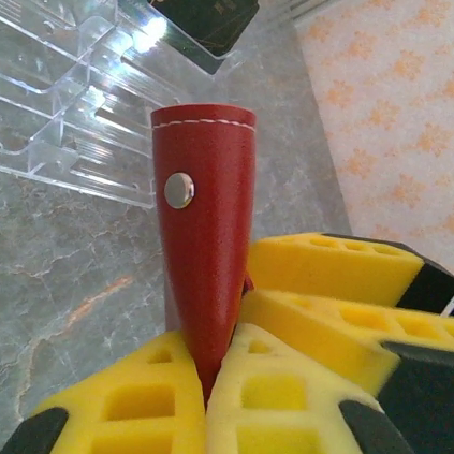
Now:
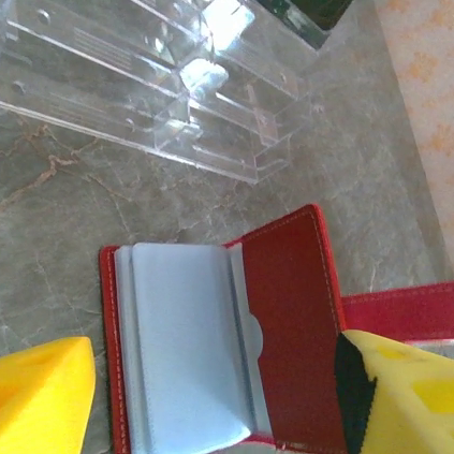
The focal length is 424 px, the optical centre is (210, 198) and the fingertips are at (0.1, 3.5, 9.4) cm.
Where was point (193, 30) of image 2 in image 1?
[68, 49]
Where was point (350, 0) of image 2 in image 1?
[243, 27]
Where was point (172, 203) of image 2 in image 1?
[46, 231]
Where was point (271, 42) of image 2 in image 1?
[161, 66]
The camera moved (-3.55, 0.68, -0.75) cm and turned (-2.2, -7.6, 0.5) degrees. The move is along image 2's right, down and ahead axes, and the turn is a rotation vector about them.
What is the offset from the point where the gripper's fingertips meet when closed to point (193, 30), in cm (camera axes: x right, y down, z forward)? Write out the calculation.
Same point in image 1: (68, 49)
Lens distortion: small
Corrected for the turn = (68, 49) rotated by (2.2, 7.6, -0.5) degrees = (125, 37)
Parallax in x = 125 - 193 = -68 px
Pixels from centre = 125 - 210 = -85 px
Depth = (focal length · move right - pixels from centre · move ahead) / parallax = (424 · (-3.55) - (-85) · (-0.75)) / (-68) = (-1505.2 - 63.75) / (-68) = -1568.95 / (-68) = 23.1 cm
Right of the camera = (x - centre x) · depth / focal length = (193 - 210) · 23.1 / 424 = -0.9 cm
Down from the camera = (y - centre y) · depth / focal length = (30 - 198) · 23.1 / 424 = -9.2 cm
From the fingertips = (right, down, depth) - fingertips = (-0.9, -9.2, 23.1) - (0.1, 3.5, 9.4) = (-1.0, -12.7, 13.7) cm
Is that point where the fingertips would close? no
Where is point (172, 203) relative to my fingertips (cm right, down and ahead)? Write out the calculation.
Same point in image 1: (46, 231)
Lens distortion: small
Corrected for the turn = (46, 231) rotated by (2.2, 7.6, -0.5) degrees = (108, 215)
Parallax in x = 108 - 172 = -64 px
Pixels from centre = 108 - 210 = -102 px
Depth = (focal length · move right - pixels from centre · move ahead) / parallax = (424 · (-3.55) - (-102) · (-0.75)) / (-64) = (-1505.2 - 76.5) / (-64) = -1581.7 / (-64) = 24.7 cm
Right of the camera = (x - centre x) · depth / focal length = (172 - 210) · 24.7 / 424 = -2.2 cm
Down from the camera = (y - centre y) · depth / focal length = (203 - 198) · 24.7 / 424 = 0.3 cm
From the fingertips = (right, down, depth) - fingertips = (-2.2, 0.3, 24.7) - (0.1, 3.5, 9.4) = (-2.3, -3.2, 15.3) cm
Is that point where the fingertips would close? no
